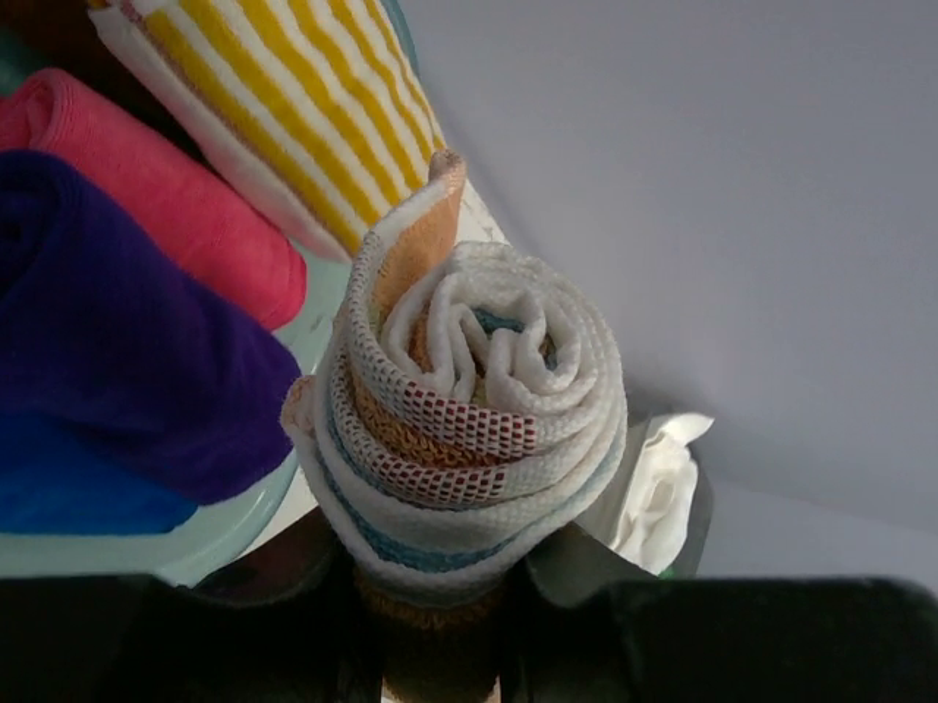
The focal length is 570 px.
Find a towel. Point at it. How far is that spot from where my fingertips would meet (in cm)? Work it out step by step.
Where the fingertips would meet: at (446, 450), depth ≈ 14.8 cm
Towel: at (122, 350), depth ≈ 19.2 cm
Ahead = object depth − fingertip depth = 19.2 − 14.8 = 4.4 cm
Right of the fingertips ≈ -11.3 cm
Down from the fingertips ≈ -2.6 cm
Straight-line distance = √(ahead² + right² + down²) = √(4.4² + (-11.3)² + (-2.6)²) = 12.4 cm
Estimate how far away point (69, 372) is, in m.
0.18
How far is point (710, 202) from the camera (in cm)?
45.4
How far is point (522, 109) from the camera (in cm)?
44.8
